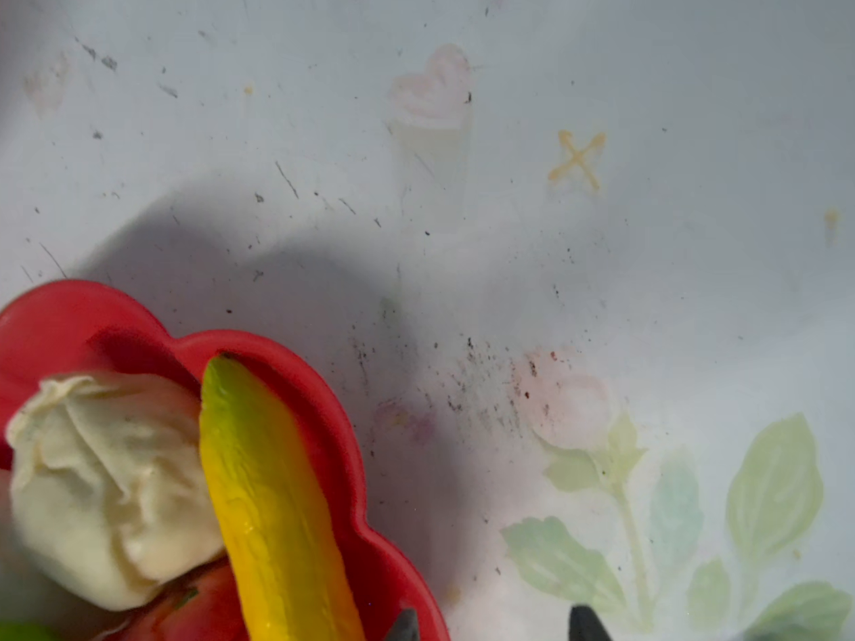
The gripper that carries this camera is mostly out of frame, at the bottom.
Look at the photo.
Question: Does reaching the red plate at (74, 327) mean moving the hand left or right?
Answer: Left, that's it.

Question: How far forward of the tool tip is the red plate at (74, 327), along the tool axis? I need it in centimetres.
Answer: About 9 cm.

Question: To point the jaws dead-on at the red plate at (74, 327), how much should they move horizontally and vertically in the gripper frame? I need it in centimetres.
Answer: Move 15 cm left and 2 cm up.

